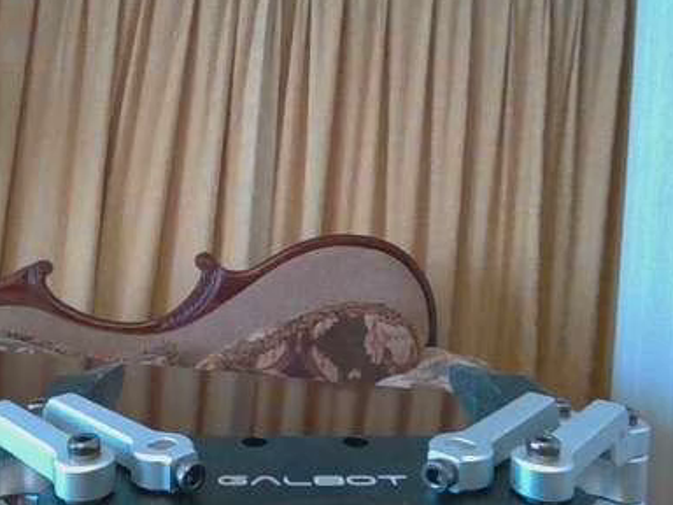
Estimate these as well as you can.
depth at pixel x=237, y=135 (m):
2.9
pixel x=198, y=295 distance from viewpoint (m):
2.4
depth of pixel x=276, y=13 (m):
2.9
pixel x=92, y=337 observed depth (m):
2.2
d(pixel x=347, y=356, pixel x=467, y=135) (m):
1.4
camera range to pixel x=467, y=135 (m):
3.1
